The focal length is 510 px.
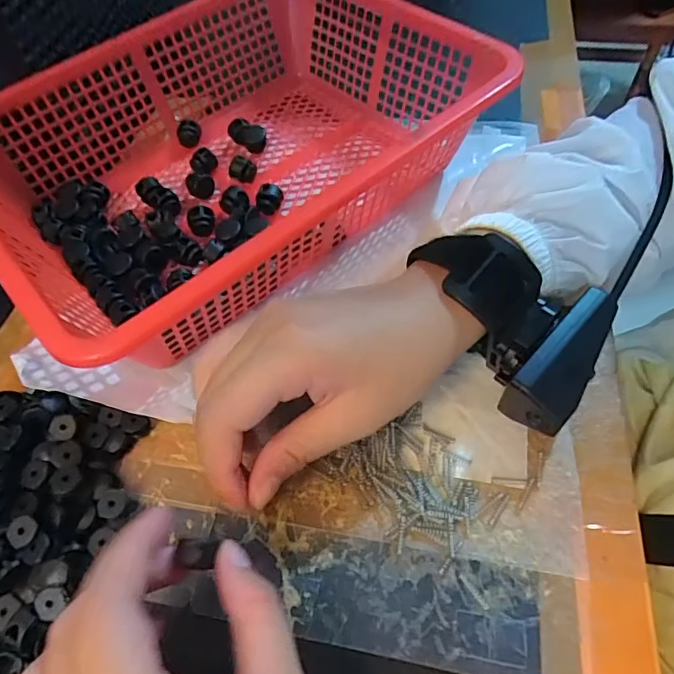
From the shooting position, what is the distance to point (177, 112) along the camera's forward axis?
15.08 inches

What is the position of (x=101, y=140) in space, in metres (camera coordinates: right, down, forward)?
(-0.166, -0.138, 0.356)

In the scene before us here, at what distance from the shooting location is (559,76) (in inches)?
19.71

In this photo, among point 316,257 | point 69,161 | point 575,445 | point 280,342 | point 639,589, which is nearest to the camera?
point 280,342

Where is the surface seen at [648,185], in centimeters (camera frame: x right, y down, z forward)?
(15.9, -7.7, 26.4)

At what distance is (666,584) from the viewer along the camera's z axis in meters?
0.30

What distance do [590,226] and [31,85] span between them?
1.109 ft

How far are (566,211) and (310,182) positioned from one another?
0.581 ft

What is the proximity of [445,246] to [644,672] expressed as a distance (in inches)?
7.55

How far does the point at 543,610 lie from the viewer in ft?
0.69

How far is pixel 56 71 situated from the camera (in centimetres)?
32.2

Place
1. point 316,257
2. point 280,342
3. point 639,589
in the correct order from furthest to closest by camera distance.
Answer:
1. point 316,257
2. point 639,589
3. point 280,342

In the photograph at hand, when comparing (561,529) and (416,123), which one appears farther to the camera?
(416,123)

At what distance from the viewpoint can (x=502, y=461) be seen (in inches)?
9.66

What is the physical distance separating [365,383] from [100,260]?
7.77 inches

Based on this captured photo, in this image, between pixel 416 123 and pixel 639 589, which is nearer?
pixel 639 589

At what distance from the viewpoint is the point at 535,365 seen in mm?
231

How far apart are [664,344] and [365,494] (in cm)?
25.6

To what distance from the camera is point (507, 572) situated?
0.22 metres

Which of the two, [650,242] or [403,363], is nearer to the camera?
[403,363]

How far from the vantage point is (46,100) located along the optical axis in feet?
1.06

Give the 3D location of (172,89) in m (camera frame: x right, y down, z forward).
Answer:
(-0.121, -0.182, 0.372)

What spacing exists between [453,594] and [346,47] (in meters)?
0.37
